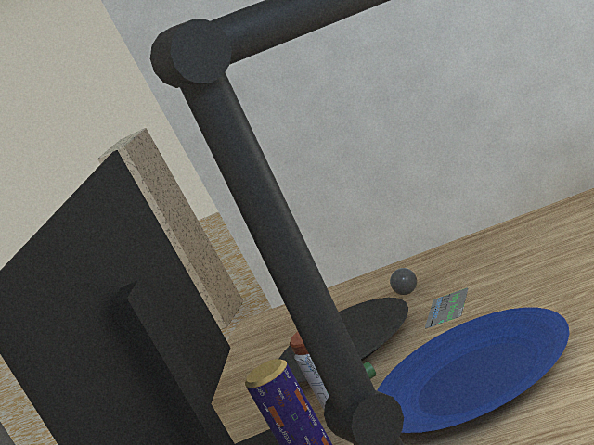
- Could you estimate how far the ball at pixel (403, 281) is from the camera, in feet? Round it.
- 5 ft
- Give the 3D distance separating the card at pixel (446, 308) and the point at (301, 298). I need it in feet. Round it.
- 2 ft
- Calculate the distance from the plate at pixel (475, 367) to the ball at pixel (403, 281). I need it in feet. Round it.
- 1 ft
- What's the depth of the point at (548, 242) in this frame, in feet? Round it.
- 5 ft
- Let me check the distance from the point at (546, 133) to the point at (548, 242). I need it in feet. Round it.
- 1 ft
